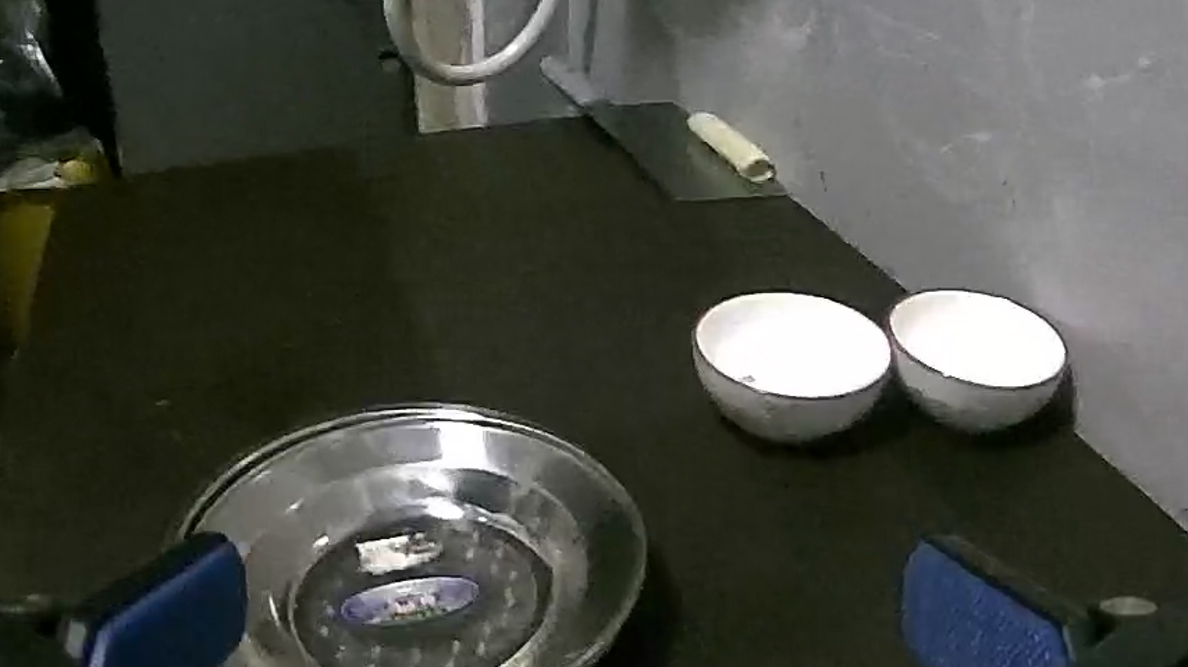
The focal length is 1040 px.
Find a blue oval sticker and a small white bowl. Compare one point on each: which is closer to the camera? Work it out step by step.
Blue oval sticker: pixel (411, 600), depth ≈ 34.8 cm
Small white bowl: pixel (982, 361), depth ≈ 45.3 cm
Compare the depths: 34.8 < 45.3
Answer: blue oval sticker
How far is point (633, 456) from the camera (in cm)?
43.6
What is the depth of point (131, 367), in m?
0.49
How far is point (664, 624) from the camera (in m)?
0.35
